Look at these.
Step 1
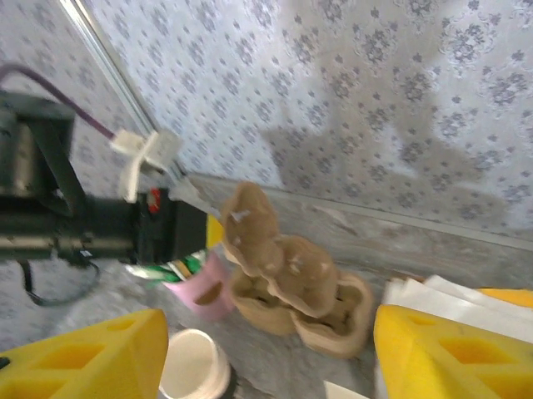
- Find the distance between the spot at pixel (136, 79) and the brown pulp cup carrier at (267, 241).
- 60.1 cm
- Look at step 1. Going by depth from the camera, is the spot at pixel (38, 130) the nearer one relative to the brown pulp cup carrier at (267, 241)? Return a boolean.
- true
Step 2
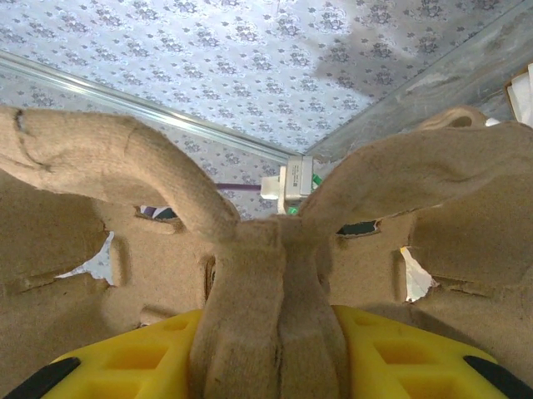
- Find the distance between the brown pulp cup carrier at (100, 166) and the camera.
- 7.2 cm
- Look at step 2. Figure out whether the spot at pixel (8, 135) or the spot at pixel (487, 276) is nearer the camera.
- the spot at pixel (8, 135)
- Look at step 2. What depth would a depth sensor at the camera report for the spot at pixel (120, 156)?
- 6.7 cm
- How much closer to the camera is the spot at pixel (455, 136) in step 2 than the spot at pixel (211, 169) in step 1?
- 86.3 cm
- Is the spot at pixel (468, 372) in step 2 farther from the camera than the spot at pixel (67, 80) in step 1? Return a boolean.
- false
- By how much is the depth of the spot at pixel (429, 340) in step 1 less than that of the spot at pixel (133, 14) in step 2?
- 57.9 cm
